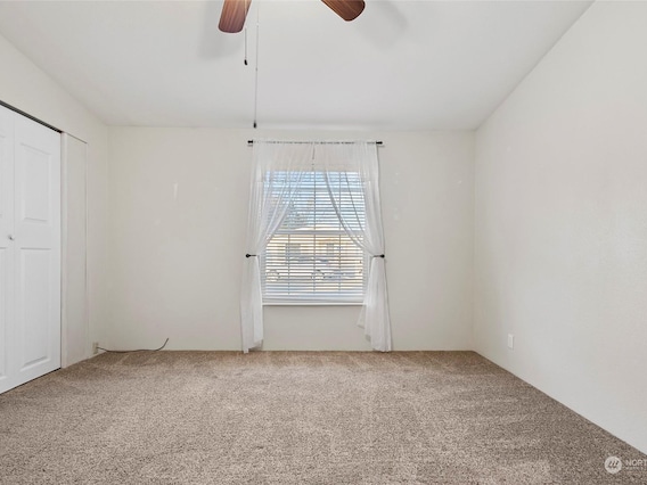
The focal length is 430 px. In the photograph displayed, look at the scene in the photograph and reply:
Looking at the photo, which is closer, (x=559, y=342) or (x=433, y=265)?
(x=559, y=342)

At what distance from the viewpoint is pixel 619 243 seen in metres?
2.28

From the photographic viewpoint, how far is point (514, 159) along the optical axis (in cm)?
355

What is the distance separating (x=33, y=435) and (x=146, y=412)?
0.58 m

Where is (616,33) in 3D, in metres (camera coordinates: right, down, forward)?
(1.56, -1.12, 2.29)

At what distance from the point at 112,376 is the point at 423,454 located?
257cm

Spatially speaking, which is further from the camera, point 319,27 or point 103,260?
point 103,260

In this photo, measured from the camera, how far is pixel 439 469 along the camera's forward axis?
1947 millimetres

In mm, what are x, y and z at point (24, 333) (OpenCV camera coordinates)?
(-2187, 662, 3158)

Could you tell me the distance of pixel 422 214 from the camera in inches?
177

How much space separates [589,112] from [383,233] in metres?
2.22

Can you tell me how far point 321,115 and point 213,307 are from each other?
2201 mm

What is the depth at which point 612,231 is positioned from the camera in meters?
2.34

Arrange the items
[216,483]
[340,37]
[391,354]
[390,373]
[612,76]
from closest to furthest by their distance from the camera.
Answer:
[216,483]
[612,76]
[340,37]
[390,373]
[391,354]

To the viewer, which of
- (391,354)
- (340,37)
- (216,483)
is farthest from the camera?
(391,354)

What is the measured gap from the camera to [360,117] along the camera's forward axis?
162 inches

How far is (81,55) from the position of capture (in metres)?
2.98

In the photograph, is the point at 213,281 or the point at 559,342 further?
the point at 213,281

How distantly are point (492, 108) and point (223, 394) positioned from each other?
3310mm

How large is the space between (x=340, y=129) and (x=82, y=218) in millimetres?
2607

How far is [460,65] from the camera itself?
10.3ft

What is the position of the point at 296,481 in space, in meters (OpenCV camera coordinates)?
(-0.11, 1.02, 1.85)

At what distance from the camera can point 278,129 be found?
4.45m
